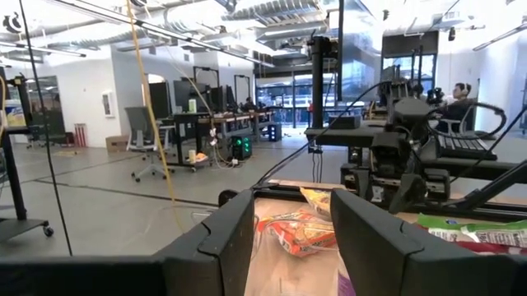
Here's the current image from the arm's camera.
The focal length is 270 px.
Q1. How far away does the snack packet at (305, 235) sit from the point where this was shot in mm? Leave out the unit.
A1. 465

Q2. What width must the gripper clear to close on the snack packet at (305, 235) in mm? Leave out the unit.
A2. 109

